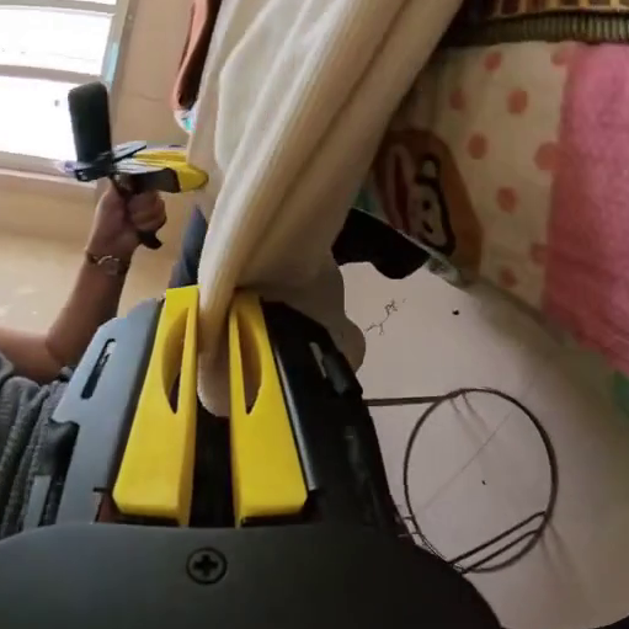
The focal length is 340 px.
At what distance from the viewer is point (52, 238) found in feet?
4.970

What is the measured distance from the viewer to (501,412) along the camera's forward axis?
745 mm

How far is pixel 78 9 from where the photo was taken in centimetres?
104.9

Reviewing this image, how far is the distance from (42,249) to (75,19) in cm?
132.3

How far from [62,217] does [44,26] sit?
113.2 centimetres

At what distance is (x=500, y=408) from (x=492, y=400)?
1.15 inches

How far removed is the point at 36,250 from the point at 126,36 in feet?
4.028

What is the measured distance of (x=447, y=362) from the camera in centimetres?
92.2

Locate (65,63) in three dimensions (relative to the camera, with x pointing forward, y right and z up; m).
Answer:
(1.194, -1.222, 1.380)

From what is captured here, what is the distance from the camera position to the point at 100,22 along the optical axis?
45.80 inches

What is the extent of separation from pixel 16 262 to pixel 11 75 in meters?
1.102

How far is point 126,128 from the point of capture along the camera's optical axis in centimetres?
140.6

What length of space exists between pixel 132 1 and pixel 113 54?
30.0 centimetres

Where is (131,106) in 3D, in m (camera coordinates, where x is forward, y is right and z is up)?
(1.358, -0.856, 1.063)

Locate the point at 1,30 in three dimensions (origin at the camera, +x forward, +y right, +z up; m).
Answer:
(0.900, -1.528, 1.584)

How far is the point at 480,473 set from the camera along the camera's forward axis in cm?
74.2

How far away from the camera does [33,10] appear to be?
0.939 metres

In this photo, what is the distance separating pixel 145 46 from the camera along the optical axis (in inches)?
48.55
